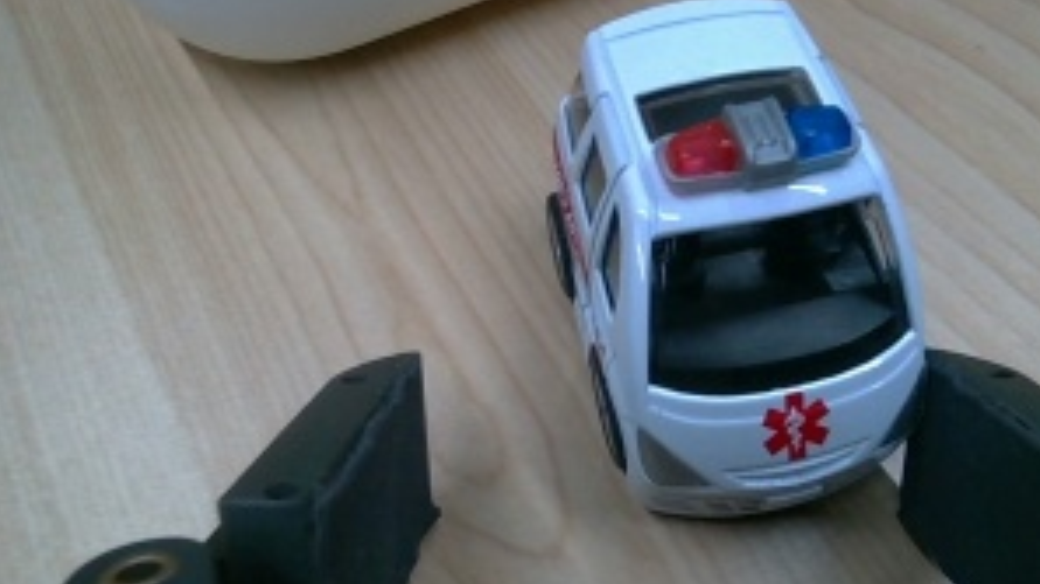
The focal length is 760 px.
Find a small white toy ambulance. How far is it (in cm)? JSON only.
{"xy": [723, 211], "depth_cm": 7.3}
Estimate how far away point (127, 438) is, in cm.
10.9
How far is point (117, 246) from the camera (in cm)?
12.5
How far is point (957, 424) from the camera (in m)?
0.079
